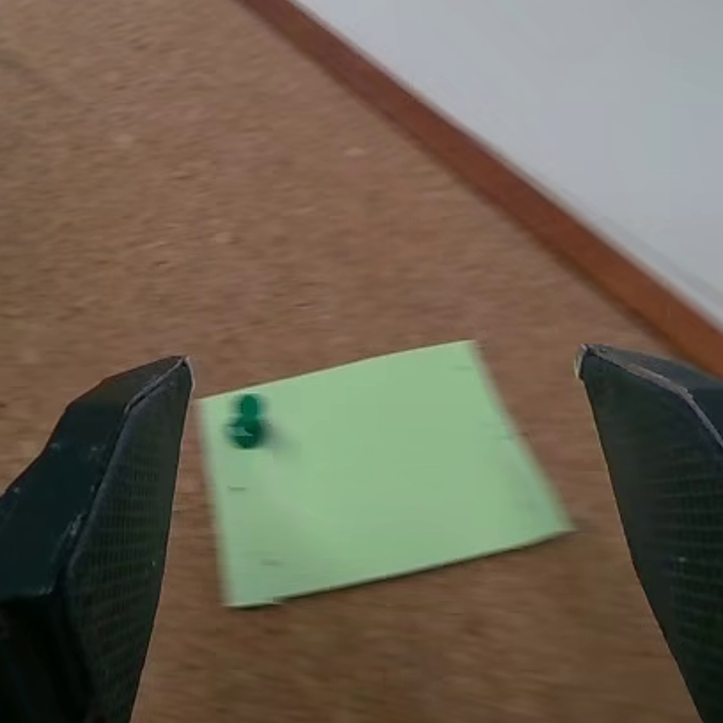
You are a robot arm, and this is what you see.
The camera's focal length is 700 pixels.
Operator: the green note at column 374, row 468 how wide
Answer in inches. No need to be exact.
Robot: 2
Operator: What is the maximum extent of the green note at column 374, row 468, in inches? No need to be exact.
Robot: 3
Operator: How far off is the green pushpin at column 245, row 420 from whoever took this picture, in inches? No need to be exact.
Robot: 6
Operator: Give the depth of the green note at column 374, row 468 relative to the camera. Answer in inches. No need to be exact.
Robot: 6
